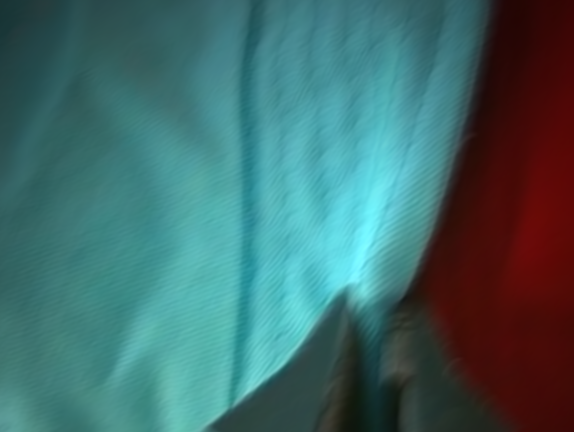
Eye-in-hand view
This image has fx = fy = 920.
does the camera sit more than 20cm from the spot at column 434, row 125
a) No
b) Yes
a
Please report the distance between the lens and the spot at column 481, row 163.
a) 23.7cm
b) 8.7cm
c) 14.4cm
c
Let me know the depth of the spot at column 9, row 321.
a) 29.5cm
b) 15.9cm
b
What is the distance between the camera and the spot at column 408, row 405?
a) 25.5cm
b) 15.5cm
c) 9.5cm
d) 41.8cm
c
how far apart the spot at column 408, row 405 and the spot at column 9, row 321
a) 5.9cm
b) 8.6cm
b
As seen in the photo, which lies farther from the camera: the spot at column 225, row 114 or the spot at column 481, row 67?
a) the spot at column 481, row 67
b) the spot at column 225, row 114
b
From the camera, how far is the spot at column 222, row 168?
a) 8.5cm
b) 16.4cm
b
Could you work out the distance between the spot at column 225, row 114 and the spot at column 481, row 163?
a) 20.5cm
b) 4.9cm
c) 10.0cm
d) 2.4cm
b
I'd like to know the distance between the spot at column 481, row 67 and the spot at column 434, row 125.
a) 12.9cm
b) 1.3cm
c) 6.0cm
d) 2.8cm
b
